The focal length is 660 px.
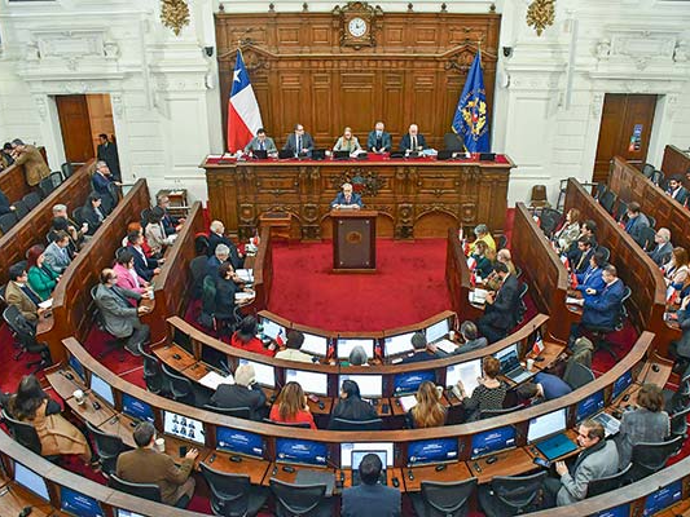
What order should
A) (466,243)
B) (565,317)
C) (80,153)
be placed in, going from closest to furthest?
1. (565,317)
2. (466,243)
3. (80,153)

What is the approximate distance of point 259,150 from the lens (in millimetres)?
11487

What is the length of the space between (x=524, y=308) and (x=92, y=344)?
18.7ft

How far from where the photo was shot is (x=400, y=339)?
709 centimetres

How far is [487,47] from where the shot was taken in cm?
1276

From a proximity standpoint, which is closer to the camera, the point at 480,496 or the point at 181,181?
the point at 480,496

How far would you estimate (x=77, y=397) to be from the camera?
6309 millimetres

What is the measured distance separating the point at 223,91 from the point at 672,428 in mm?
10194

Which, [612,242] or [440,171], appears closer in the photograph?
[612,242]

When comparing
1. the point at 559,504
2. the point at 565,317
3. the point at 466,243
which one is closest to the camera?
the point at 559,504

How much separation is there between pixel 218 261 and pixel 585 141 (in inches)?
332

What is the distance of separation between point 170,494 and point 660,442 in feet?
13.0

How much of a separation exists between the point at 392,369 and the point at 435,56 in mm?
8212

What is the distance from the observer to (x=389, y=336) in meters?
7.04

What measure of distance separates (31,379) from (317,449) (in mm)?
2435

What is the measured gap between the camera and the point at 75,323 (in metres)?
8.06

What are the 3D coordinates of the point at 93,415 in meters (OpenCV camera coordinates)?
(-2.31, 1.45, 6.15)

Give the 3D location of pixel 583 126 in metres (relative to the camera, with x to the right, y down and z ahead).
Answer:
(4.77, -2.66, 13.19)

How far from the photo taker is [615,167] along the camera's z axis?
12455 mm

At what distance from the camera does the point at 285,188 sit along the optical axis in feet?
37.4

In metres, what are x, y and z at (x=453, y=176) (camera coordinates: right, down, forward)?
(1.87, -1.41, 11.33)

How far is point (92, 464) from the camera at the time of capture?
5964mm

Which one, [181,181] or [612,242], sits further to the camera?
[181,181]
